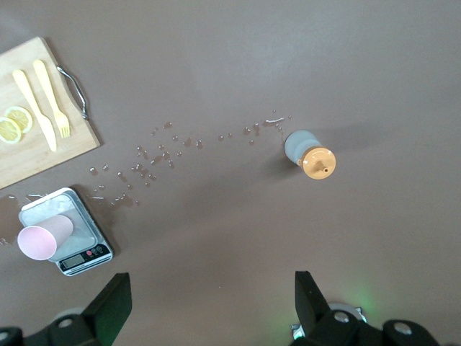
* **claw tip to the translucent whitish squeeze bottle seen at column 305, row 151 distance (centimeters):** 35.2
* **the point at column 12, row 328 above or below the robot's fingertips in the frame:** below
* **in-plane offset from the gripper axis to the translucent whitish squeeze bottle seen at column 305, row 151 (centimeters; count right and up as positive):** (13.7, 6.3)
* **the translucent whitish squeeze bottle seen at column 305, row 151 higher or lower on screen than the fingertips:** higher
